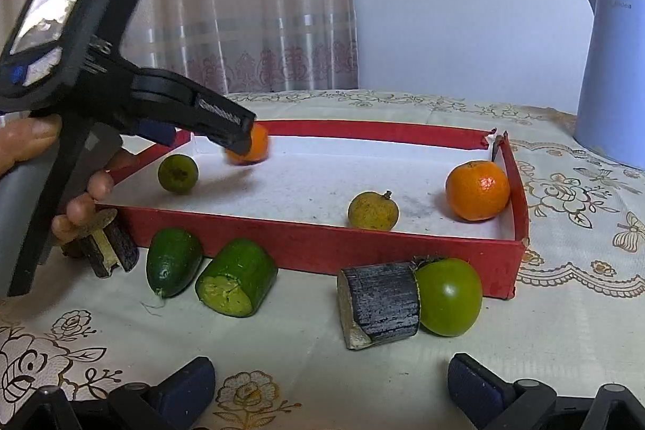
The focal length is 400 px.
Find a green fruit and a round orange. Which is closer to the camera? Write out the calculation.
Green fruit: at (448, 285), depth ≈ 16.5 cm
Round orange: at (475, 187), depth ≈ 24.1 cm
Depths: 16.5 < 24.1
Answer: green fruit
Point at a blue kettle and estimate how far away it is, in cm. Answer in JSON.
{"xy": [634, 119], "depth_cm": 34.8}
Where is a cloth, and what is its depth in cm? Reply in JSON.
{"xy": [640, 282], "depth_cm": 19.8}
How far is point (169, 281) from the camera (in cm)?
20.5
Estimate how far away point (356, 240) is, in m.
0.20
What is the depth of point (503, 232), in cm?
23.8
